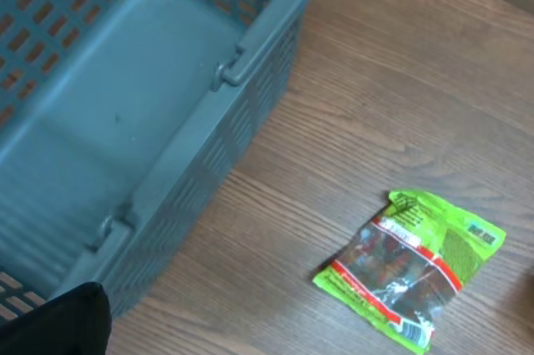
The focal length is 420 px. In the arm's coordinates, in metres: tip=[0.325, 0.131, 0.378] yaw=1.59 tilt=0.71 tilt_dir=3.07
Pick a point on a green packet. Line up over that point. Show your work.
Green packet: at (411, 259)
Going straight down, the gripper lands at: (293, 275)
Offset right in the picture ≈ 0.124 m
Offset up in the picture ≈ 0.018 m
Picture right, in the arm's axes = (cos(yaw), sin(yaw)) = (cos(1.59), sin(1.59)) = (-0.019, 1.000)
Picture up, in the arm's axes = (-sin(yaw), cos(yaw)) = (-1.000, -0.019)
Move = offset right * picture right + offset up * picture up = 0.124 * (-0.019, 1.000) + 0.018 * (-1.000, -0.019) = (-0.020, 0.124) m
Target = tip + move = (0.325, 0.131) + (-0.020, 0.124) = (0.305, 0.255) m
Length of the move = sqrt((-0.020)^2 + 0.124^2) = 0.126 m
Already lined up (within 0.02 m)? 0.126 >= 0.02, so no
